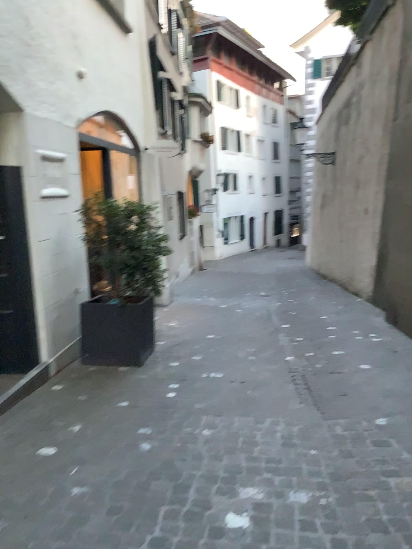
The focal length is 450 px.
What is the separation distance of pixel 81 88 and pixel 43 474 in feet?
12.6

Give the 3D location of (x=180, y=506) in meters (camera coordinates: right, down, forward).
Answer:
(-0.12, 1.14, 2.18)

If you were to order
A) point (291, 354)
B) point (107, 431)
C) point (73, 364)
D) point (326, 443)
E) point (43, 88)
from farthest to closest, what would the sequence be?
point (291, 354) → point (73, 364) → point (43, 88) → point (107, 431) → point (326, 443)

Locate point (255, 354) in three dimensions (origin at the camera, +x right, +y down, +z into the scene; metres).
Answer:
(0.52, 0.89, 4.72)

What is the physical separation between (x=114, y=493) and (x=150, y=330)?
2.37m

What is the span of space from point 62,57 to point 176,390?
326 centimetres

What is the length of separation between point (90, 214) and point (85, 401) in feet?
6.08

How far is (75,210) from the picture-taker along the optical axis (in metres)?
4.64

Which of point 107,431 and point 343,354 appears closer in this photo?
point 107,431

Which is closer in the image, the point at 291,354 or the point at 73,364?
the point at 73,364

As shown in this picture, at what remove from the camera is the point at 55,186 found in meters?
4.26

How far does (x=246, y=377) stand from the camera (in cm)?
405

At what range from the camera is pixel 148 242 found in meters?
4.46

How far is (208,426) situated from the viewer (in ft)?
10.1

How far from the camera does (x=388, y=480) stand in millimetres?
2379

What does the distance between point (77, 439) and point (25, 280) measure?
1.48 metres

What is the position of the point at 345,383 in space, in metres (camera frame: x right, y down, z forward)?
(1.17, 0.97, 3.80)

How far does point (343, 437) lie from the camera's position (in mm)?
2877

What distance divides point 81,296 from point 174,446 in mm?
2365

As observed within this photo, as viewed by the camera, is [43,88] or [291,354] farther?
[291,354]

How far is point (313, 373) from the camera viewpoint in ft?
13.4

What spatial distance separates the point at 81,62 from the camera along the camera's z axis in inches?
189

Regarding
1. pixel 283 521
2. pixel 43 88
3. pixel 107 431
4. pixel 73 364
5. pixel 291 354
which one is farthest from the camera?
pixel 291 354
